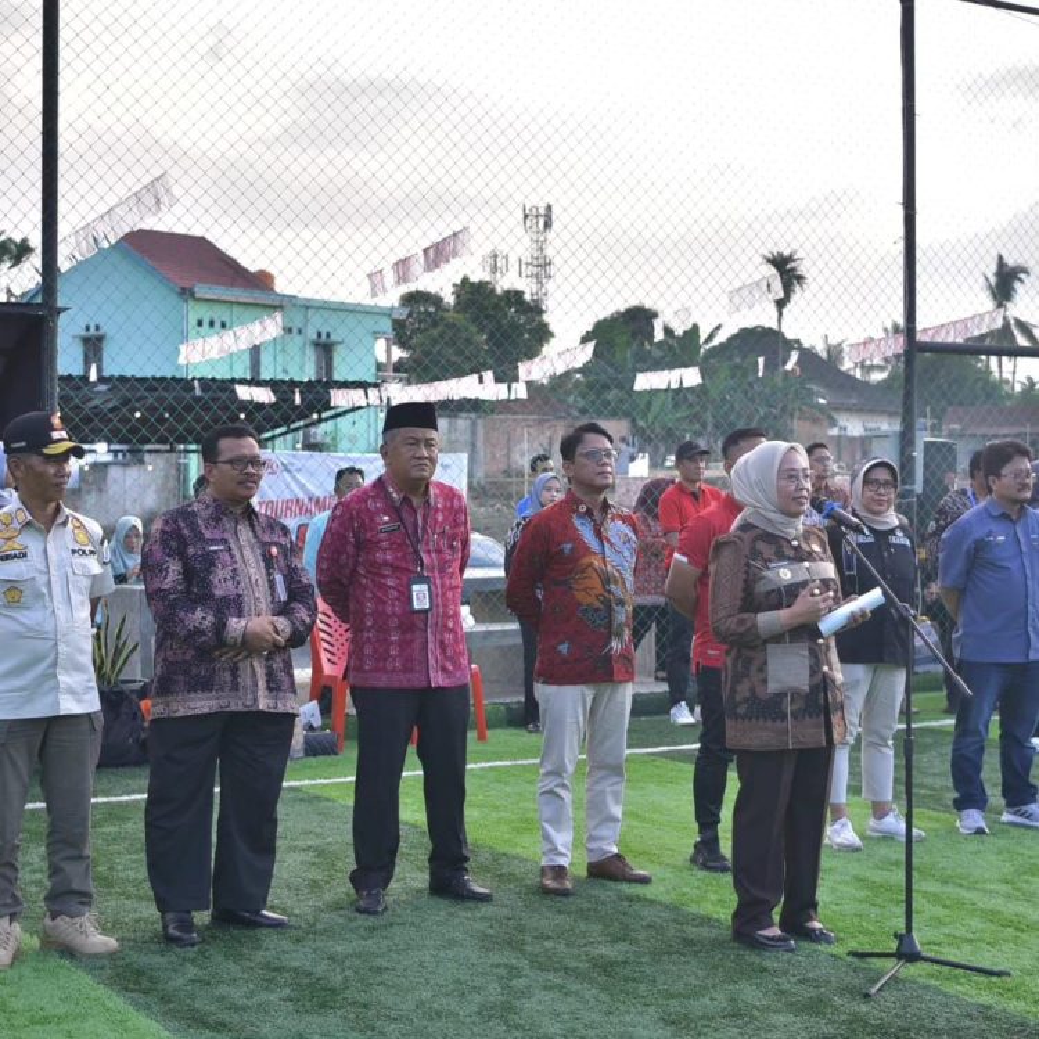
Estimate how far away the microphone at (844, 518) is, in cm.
528.9
